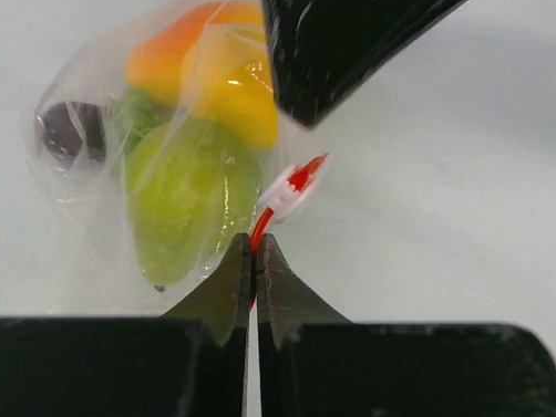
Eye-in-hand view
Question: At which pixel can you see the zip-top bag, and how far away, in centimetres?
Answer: x=95, y=246, 32.1 cm

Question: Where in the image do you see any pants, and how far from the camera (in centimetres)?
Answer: I can't see the pants here.

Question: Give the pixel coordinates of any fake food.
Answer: x=201, y=124

